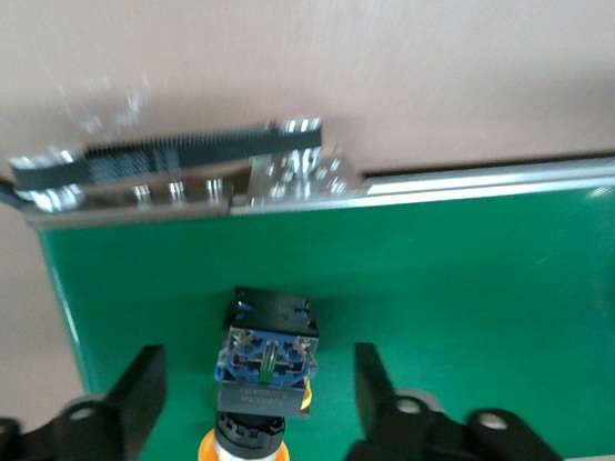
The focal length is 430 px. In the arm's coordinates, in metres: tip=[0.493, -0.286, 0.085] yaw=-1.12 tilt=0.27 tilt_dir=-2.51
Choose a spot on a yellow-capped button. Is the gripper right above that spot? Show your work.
Yellow-capped button: pixel (266, 358)
Where the gripper would land: (260, 362)
Offset right in the picture ≈ 0.002 m
Offset up in the picture ≈ 0.002 m
Picture right, in the arm's axes = (cos(yaw), sin(yaw)) = (cos(-1.12), sin(-1.12)) = (0.436, -0.900)
Picture up, in the arm's axes = (-sin(yaw), cos(yaw)) = (0.900, 0.436)
Move = offset right * picture right + offset up * picture up = 0.002 * (0.436, -0.900) + 0.002 * (0.900, 0.436) = (0.003, -0.001) m
Target = tip + move = (0.493, -0.286) + (0.003, -0.001) = (0.496, -0.287) m
Length of the move = sqrt(0.003^2 + (-0.001)^2) = 0.003 m
Lined up (within 0.02 m)? 0.003 < 0.02, so yes
